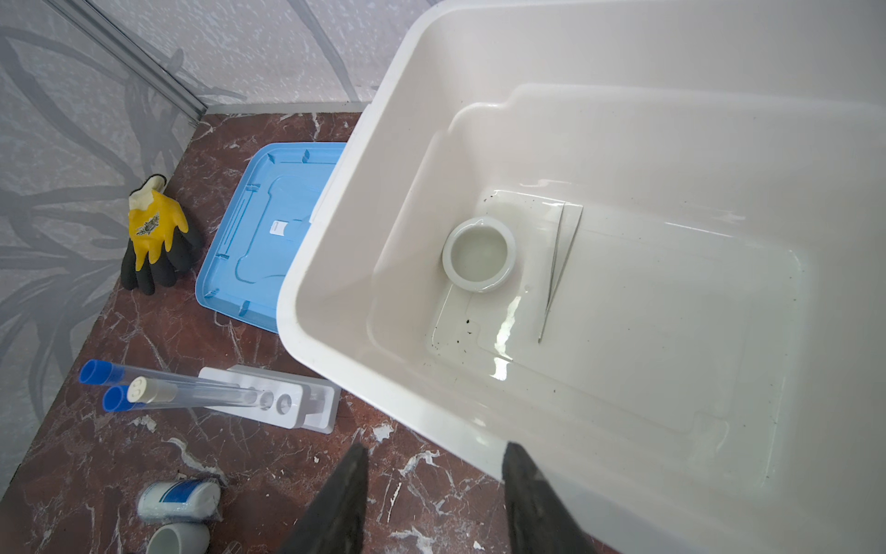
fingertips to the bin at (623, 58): Right 0.12 meters, up 0.11 meters and forward 0.16 meters
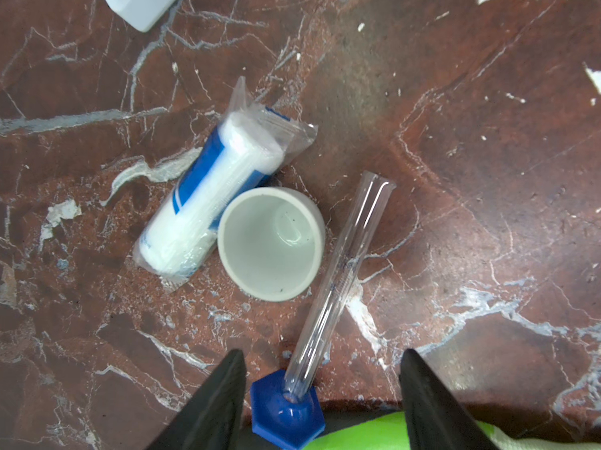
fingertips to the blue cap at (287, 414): Left 0.02 meters, down 0.06 meters and forward 0.02 meters
